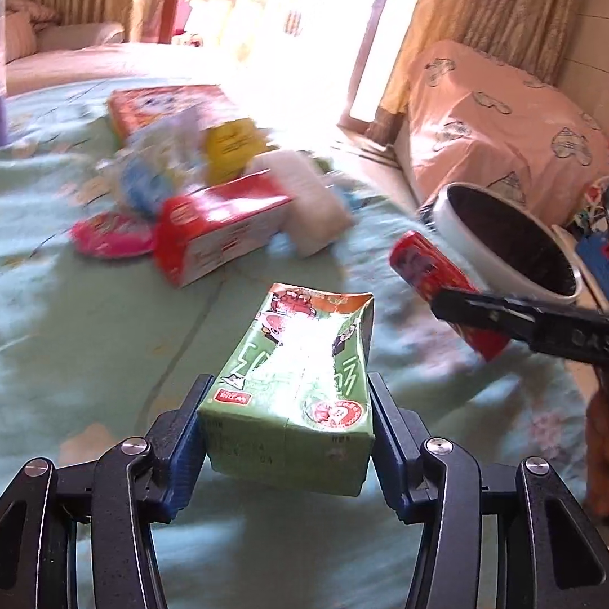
Taking the green carton at column 285, row 416 as the fixed target, in which direction, right or left, must the blue cloth at column 0, row 348 travel within the frame?
Right

Toward which side of the frame must the blue cloth at column 0, row 348 be moved to get to the red carton at column 213, row 226? Say left or right.
Right

If someone dragged the blue cloth at column 0, row 348 to the green carton at column 285, row 416, would that drag bring the object closer to the camera or farther from it?
Closer

With respect to the picture, does the red carton at column 213, row 226 head down or up to reach the green carton at column 285, row 416?
Down

